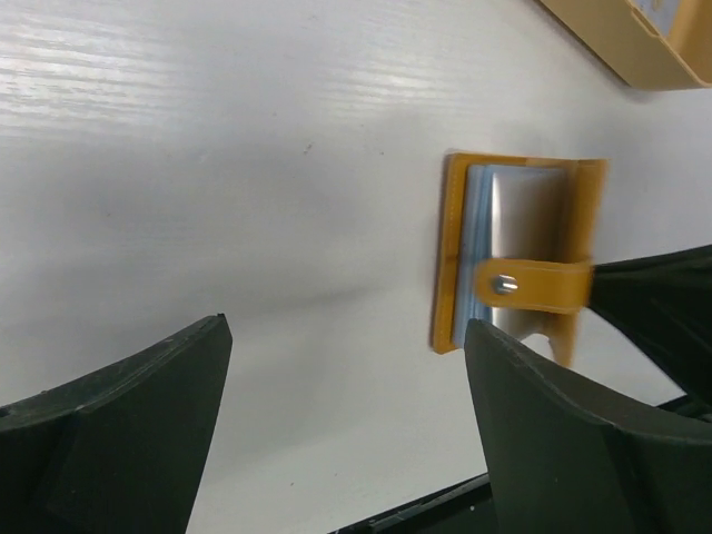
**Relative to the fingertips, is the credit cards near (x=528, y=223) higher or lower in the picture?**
Higher.

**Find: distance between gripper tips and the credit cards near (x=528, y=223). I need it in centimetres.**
Roughly 14.0 centimetres.

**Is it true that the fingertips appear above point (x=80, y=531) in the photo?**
Yes.

